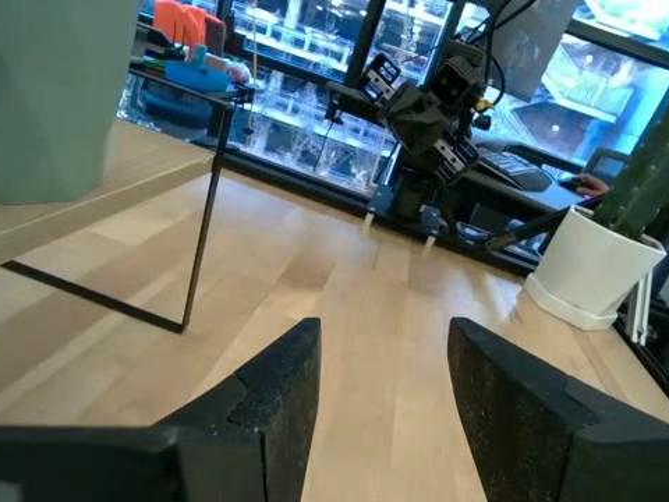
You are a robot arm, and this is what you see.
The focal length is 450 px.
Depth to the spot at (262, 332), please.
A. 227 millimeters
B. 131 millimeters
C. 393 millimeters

C. 393 millimeters

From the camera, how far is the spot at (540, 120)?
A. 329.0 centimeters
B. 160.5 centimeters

A. 329.0 centimeters

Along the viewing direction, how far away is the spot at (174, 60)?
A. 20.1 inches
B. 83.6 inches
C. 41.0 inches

B. 83.6 inches

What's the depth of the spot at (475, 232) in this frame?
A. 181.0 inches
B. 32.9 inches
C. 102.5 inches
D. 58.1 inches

B. 32.9 inches

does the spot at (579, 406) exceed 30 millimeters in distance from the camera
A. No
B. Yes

B. Yes

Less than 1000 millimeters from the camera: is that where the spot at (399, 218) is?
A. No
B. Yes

B. Yes

